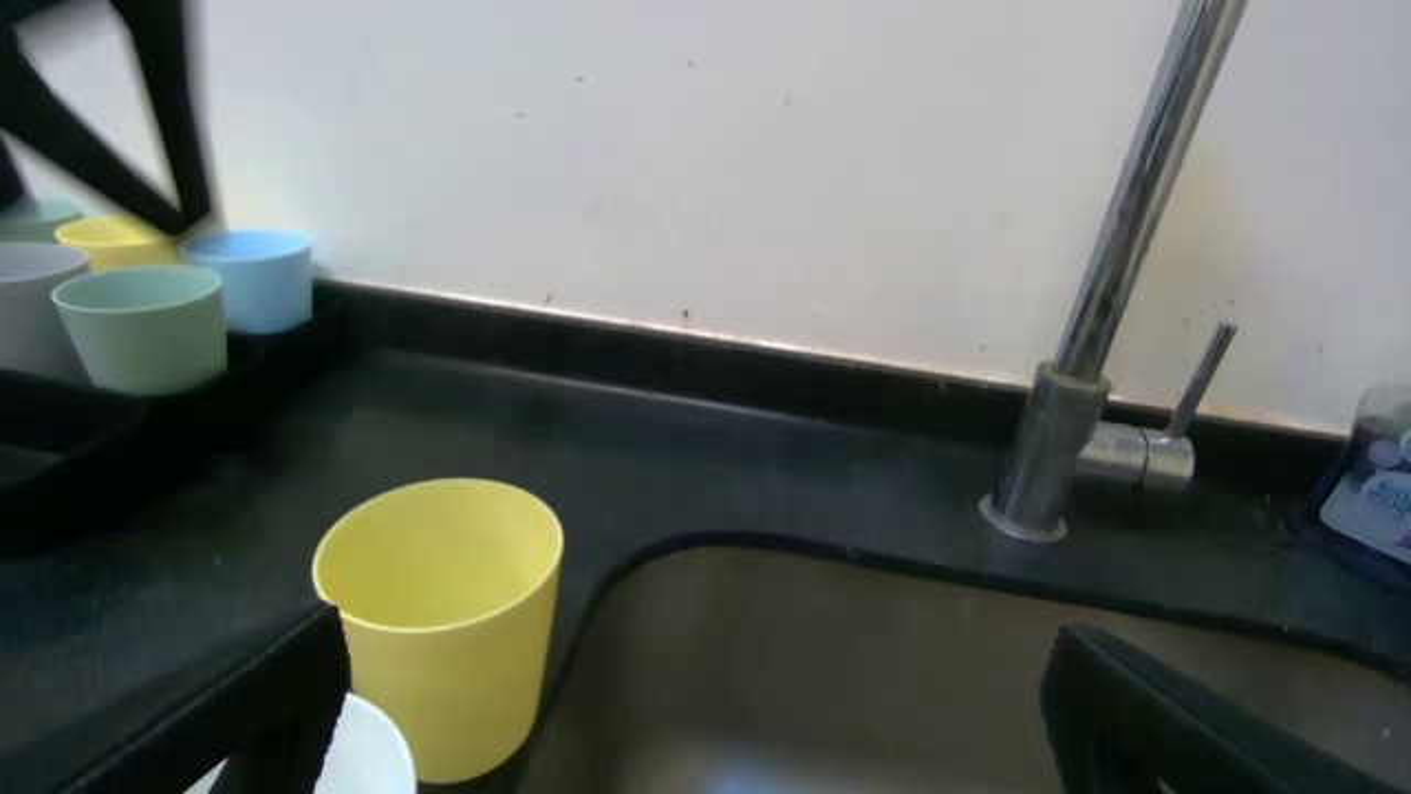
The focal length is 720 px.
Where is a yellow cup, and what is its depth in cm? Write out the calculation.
Position in the image: (437, 559)
Opposite edges: (411, 485), (511, 751)
Size in the image = √((511 − 411)² + (751 − 485)²) = 284 px
True size ≈ 9.8 cm
Distance from the camera = focal length × true size / size in the image = 720 × 9.8 / 284 = 24.8 cm
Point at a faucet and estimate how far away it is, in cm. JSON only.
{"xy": [1070, 448], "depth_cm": 38.1}
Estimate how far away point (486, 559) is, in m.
0.265
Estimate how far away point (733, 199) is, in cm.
47.5
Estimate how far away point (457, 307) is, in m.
0.518
